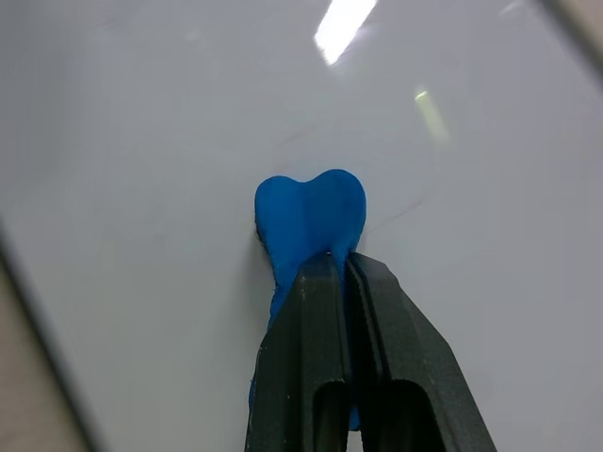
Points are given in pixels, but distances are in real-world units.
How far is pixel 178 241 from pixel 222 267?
17 mm

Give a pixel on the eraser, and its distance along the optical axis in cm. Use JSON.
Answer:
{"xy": [311, 212], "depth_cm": 11.0}

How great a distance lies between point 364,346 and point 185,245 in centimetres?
7.2

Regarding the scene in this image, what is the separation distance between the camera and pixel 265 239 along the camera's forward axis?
0.111 metres

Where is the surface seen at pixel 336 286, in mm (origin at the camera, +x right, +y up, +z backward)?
(8, -12, -75)

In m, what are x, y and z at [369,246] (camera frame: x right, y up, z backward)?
(0.024, -0.007, -0.122)

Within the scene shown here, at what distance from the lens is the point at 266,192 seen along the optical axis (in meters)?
0.119

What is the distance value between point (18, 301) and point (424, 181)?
5.55 inches

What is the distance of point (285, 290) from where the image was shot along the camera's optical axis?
102 mm

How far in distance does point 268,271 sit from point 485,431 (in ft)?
0.249

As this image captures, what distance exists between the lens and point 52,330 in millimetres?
118

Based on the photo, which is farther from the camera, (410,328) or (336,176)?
(336,176)

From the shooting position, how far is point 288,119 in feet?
0.421

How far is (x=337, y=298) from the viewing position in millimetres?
73

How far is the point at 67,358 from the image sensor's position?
4.57 inches

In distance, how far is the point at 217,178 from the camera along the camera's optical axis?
4.87 inches
